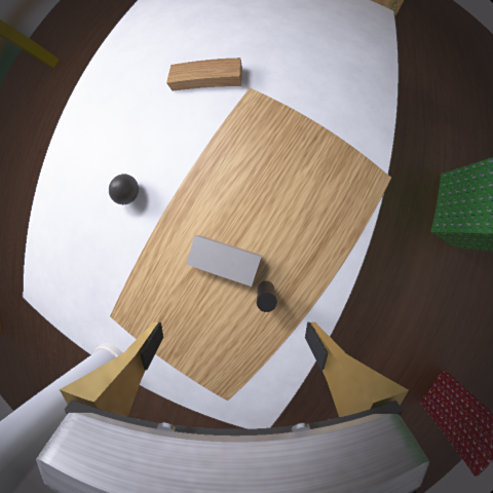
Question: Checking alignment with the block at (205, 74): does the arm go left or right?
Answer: left

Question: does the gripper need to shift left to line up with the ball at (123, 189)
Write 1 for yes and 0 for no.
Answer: 1

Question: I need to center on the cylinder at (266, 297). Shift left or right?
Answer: right

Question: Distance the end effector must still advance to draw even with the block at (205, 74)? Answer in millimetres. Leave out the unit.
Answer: 265

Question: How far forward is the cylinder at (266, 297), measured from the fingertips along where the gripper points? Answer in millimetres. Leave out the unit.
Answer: 164

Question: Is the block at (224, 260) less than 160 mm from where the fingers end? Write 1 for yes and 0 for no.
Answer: 0

